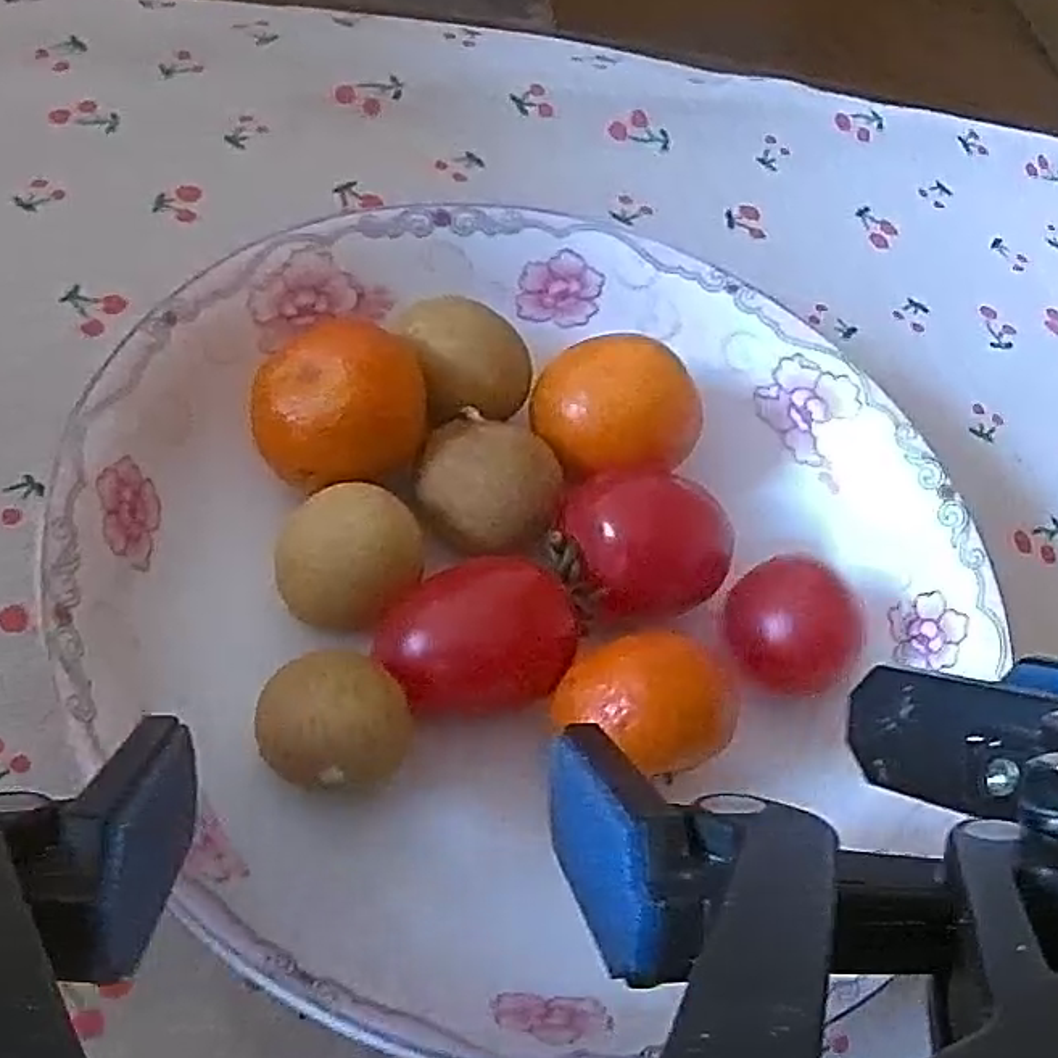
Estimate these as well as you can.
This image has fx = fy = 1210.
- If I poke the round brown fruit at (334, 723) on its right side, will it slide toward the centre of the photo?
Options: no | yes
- no
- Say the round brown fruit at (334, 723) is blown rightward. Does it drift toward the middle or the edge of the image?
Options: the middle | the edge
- the middle
